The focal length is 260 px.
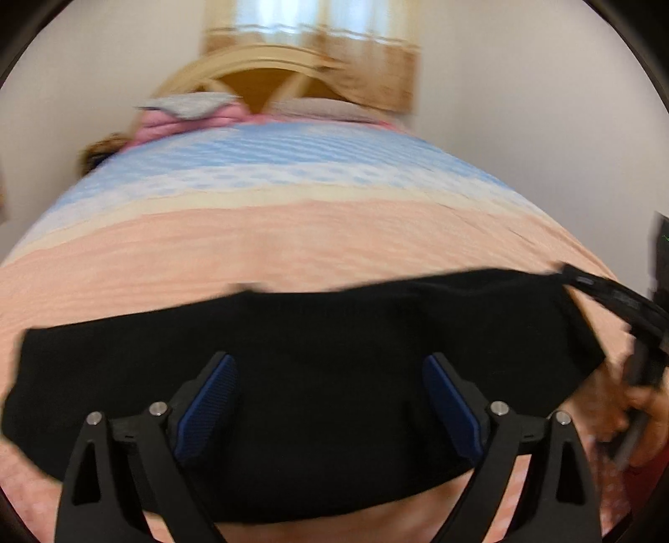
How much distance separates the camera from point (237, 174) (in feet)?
1.48

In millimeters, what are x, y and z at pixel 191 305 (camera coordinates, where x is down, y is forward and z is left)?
(16, 181, 106)

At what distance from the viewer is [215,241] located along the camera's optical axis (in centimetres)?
28.4

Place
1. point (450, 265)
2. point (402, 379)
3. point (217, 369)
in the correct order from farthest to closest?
point (450, 265) > point (402, 379) > point (217, 369)

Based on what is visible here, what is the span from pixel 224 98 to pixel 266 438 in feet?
4.66

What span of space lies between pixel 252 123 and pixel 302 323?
1229mm

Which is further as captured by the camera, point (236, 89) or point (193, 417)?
point (236, 89)

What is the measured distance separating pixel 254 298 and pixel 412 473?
0.513 feet

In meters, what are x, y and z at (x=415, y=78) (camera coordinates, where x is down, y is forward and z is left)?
(-1.531, 1.355, -0.657)

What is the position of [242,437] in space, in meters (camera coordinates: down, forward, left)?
(0.080, 0.112, 0.044)

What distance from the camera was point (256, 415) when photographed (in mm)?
123

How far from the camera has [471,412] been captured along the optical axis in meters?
0.07

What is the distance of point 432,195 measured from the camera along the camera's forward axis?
442 millimetres

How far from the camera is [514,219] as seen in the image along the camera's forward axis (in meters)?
0.43

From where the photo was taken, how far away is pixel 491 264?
25.7 cm

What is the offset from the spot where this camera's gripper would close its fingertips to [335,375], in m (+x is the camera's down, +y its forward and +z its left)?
(0.019, 0.015, -0.005)

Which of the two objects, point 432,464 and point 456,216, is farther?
point 456,216

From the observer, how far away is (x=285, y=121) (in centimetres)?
106.9

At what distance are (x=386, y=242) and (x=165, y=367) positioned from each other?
0.793ft

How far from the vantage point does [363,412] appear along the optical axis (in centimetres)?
12.8

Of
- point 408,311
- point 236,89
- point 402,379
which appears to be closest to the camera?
point 402,379

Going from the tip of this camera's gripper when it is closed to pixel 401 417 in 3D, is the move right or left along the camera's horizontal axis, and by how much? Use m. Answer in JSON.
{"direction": "right", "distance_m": 0.042}

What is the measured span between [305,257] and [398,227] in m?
0.13

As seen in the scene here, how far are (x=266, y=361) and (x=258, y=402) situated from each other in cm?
2.7

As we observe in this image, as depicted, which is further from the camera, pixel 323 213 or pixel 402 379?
pixel 323 213

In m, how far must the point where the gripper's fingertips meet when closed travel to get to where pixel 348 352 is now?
0.03

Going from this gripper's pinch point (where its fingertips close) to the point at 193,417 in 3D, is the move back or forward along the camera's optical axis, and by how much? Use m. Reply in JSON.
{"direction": "back", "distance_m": 0.062}
